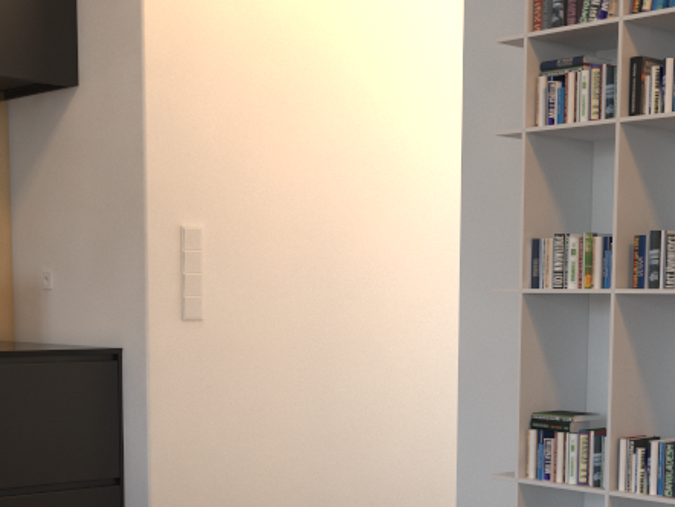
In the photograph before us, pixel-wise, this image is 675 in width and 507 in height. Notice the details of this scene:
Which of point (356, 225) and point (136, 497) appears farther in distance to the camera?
point (356, 225)

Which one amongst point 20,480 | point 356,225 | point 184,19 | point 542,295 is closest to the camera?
point 542,295

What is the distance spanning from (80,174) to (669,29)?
2370mm

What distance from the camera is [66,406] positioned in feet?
13.9

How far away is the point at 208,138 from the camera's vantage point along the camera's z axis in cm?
445

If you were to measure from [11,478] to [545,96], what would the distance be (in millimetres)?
2146

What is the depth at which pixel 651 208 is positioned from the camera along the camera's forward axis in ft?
8.93

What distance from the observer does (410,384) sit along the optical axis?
5.03m

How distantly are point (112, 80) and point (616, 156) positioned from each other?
7.19ft

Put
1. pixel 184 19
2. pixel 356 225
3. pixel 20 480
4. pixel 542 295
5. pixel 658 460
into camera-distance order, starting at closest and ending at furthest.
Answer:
pixel 658 460 → pixel 542 295 → pixel 20 480 → pixel 184 19 → pixel 356 225

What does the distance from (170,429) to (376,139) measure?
1.33m

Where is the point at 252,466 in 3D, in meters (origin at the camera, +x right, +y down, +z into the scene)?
(-0.29, 0.72, 4.53)

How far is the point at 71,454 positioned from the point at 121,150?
3.18ft

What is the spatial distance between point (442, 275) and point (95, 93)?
146 centimetres

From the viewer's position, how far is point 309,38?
4.74 metres

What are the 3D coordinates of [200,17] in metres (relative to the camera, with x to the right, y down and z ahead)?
(-0.43, -0.73, 4.44)

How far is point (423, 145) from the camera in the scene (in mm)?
5096

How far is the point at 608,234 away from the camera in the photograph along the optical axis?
2.76m

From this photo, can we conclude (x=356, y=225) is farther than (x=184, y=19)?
Yes

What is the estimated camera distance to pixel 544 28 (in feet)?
9.26

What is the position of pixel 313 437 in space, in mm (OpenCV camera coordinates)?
(-84, 642, 4714)

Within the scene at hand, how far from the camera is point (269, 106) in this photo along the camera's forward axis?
4618 millimetres

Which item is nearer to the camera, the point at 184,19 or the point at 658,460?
the point at 658,460
